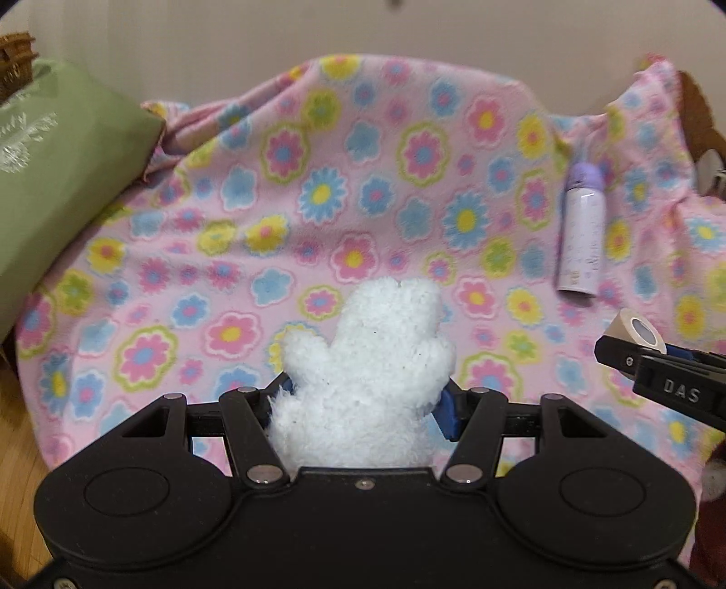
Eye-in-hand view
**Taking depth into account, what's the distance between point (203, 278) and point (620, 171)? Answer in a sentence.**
It's about 58.2 centimetres.

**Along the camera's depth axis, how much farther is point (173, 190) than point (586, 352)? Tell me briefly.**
About 7.6 centimetres further away.

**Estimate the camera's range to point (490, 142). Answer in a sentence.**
The depth is 38.3 centimetres.

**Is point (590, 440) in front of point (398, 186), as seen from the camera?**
yep

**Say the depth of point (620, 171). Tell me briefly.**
Roughly 35.9 centimetres.

